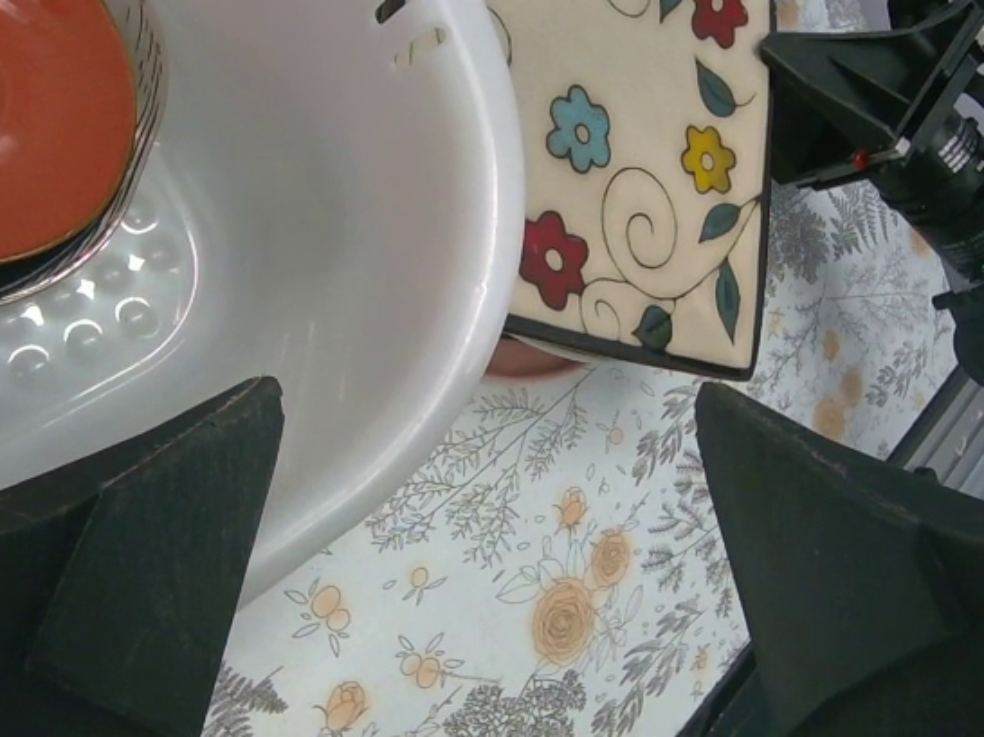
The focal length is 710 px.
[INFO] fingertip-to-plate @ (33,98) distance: 7.2 in.
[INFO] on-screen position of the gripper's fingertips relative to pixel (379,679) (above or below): Above.
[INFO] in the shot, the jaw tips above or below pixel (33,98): Below.
